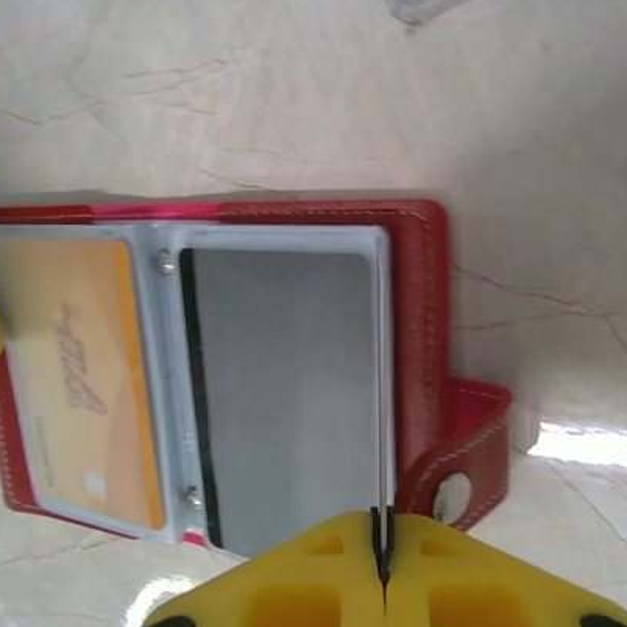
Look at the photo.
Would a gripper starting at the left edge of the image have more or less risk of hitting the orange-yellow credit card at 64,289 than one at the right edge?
More

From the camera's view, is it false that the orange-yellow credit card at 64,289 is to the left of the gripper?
No

